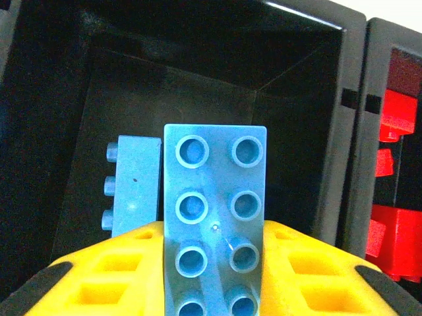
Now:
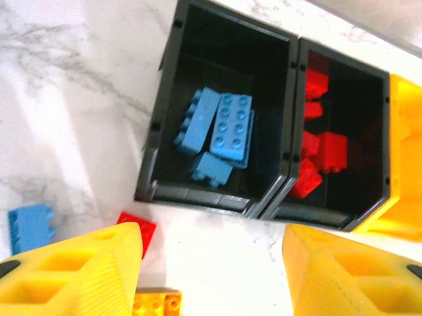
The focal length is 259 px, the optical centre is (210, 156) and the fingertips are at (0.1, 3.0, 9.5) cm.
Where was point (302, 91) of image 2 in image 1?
[368, 162]
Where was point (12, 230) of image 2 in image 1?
out of view
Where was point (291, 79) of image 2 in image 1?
[342, 136]
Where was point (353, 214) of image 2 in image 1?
out of view
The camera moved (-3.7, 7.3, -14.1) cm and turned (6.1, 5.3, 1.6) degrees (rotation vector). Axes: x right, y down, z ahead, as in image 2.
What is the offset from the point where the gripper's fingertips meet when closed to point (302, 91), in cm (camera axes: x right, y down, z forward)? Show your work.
Match in image 1: (368, 162)
Lens distortion: small
With the camera's turn undone = (368, 162) rotated by (-6.1, -5.3, -1.6) degrees = (338, 185)
Disparity in y = 185 - 91 = 94 px
Pixels from centre = 185 - 156 = 29 px
Depth = (focal length * move down - pixels from centre * move ahead) / disparity = (259 * 7.3 - 29 * (-14.1)) / 94 = (1890.7 - (-408.9)) / 94 = 2299.6 / 94 = 24.5 cm
Right of the camera = (x - centre x) * depth / focal length = (302 - 210) * 24.5 / 259 = 8.7 cm
Down from the camera = (y - centre y) * depth / focal length = (91 - 156) * 24.5 / 259 = -6.1 cm
Offset = (right, down, depth) - fingertips = (8.7, -6.1, 24.5) - (0.1, 3.0, 9.5) = (8.6, -9.1, 15.0) cm
Between the fingers? no
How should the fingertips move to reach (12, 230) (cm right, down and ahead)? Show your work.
Match in image 1: out of view, so can't triangulate
Depth by eye: about 20.2 cm
Right of the camera: about -15.7 cm
Down from the camera: about 5.8 cm
Offset = (right, down, depth) - fingertips = (-15.7, 5.8, 20.2) - (0.1, 3.0, 9.5) = (-15.8, 2.8, 10.7) cm
Between the fingers? no
